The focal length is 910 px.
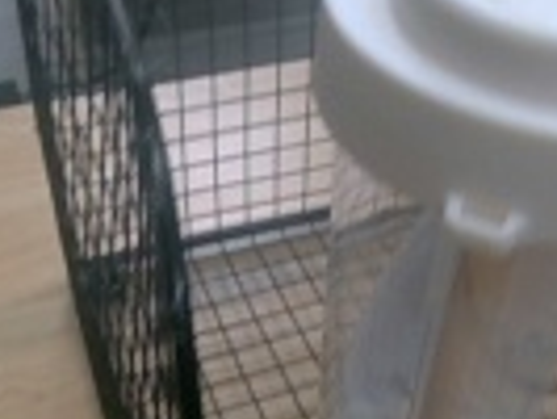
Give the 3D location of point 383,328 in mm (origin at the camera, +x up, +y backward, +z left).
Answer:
(-22, -164, -19)

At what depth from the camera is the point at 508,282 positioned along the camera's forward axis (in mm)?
142

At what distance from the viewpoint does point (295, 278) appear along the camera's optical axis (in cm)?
35.7

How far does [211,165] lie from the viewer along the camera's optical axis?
0.412m

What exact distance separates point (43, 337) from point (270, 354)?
0.275ft

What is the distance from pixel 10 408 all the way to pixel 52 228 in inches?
3.79

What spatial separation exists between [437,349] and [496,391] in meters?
0.014

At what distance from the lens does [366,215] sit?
156 millimetres

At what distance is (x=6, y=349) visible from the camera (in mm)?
326

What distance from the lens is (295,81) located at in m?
0.473

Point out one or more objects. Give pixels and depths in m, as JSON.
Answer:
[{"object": "white lid", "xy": [542, 207], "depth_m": 0.135}]

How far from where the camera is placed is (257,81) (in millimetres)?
476

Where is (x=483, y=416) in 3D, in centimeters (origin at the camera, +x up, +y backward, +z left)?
(-3.8, -16.3, -3.7)

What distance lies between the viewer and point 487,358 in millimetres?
153

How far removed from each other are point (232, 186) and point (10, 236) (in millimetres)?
97
